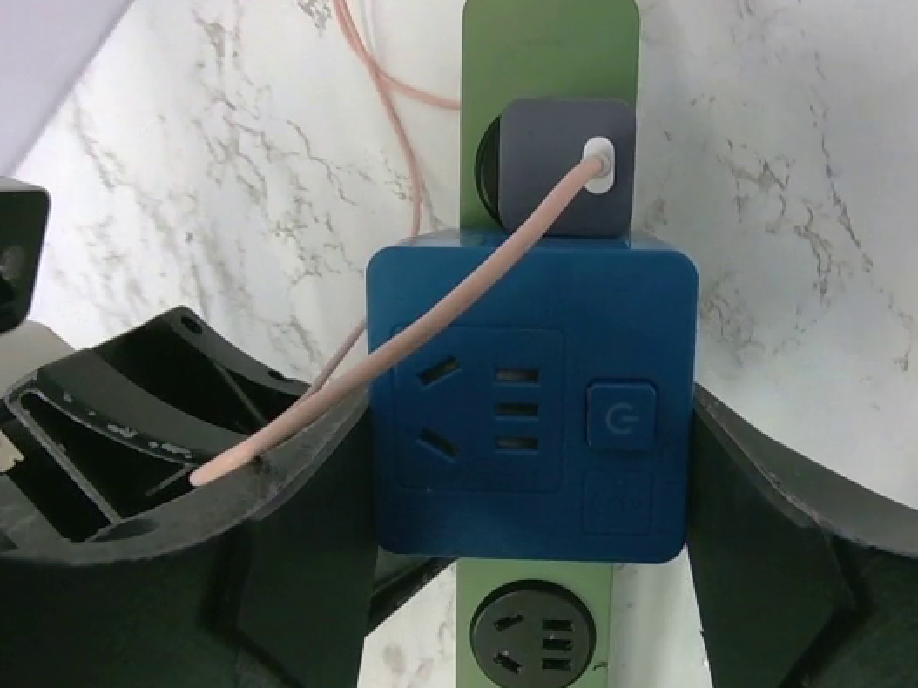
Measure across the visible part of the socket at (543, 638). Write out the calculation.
Real size ≈ 3.5 cm
Opposite edges: (469, 638), (594, 638)
Size in the image = 594 - 469 = 125 px
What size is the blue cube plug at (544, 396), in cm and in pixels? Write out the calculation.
Real size ≈ 5.7 cm
Opposite edges: (371, 392), (690, 401)
Size in the image = √((690 - 371)² + (401 - 392)²) = 319 px
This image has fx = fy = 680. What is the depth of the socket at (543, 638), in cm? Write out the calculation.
Depth = focal length × real size / size in the image = 680 × 3.5 / 125 = 19.0 cm
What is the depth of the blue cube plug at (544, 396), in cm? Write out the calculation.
Depth = focal length × real size / size in the image = 680 × 5.7 / 319 = 12.2 cm
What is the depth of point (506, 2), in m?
0.174
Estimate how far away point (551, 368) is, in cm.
12.0
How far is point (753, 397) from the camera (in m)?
0.206
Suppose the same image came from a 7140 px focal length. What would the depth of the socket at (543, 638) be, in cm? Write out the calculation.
Depth = focal length × real size / size in the image = 7140 × 3.5 / 125 = 199.9 cm
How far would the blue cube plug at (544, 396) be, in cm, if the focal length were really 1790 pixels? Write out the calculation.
Depth = focal length × real size / size in the image = 1790 × 5.7 / 319 = 32.0 cm
